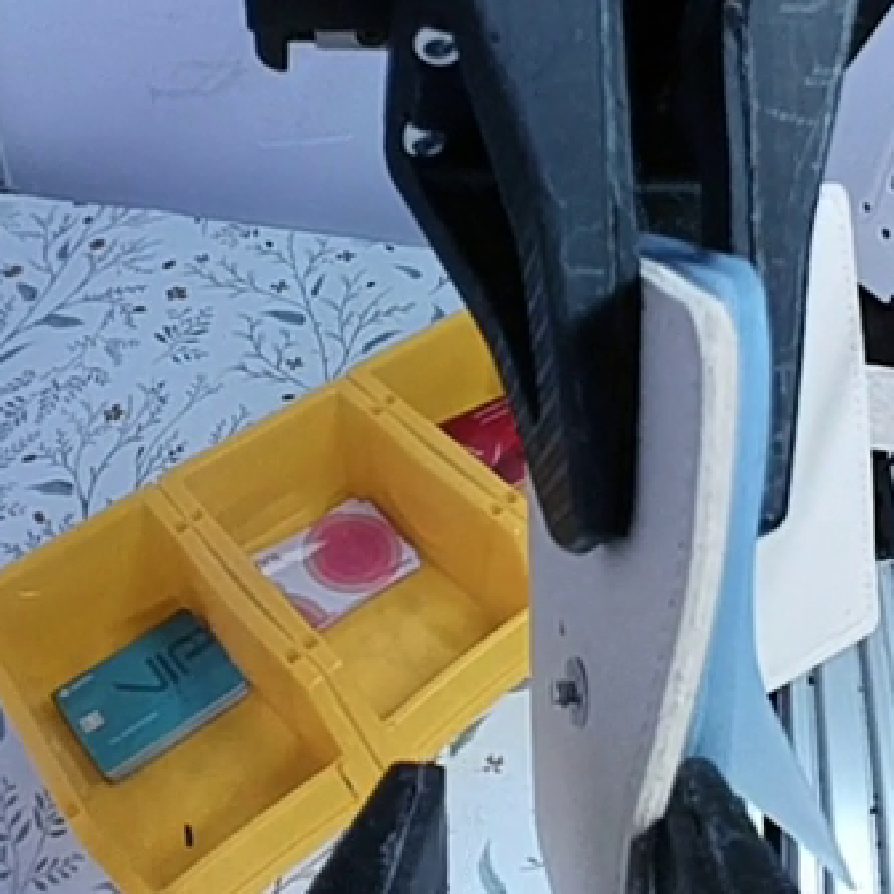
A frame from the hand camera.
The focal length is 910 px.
> If a flashlight at the teal credit card at column 174, row 682 were aimed straight at the red circle at column 352, row 549, which way across the photo would its beam point, left or right?
right
> If a robot mixed up left and right and fetched what it thought was the right one of the red circle at column 352, row 549 and the teal credit card at column 174, row 682 in this image, which would it bring, the red circle at column 352, row 549 or the teal credit card at column 174, row 682?
the teal credit card
